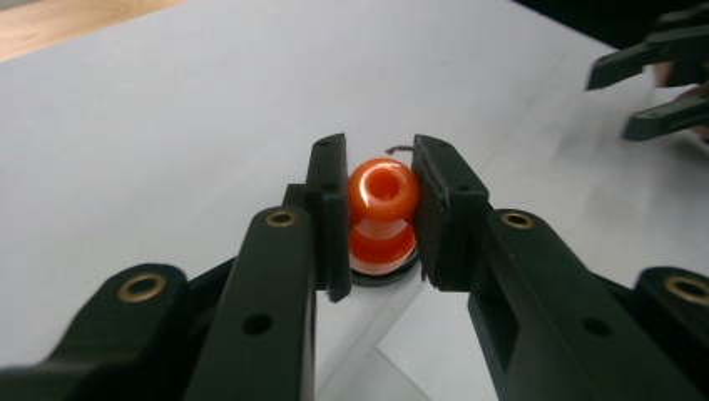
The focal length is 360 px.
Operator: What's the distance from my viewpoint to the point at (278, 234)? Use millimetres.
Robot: 72
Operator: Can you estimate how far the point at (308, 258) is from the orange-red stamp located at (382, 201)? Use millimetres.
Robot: 39
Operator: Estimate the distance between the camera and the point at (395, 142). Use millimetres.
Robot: 264
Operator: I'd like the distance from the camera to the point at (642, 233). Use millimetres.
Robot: 256
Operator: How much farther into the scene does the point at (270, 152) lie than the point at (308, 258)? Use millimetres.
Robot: 172
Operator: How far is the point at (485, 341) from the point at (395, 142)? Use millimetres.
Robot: 201
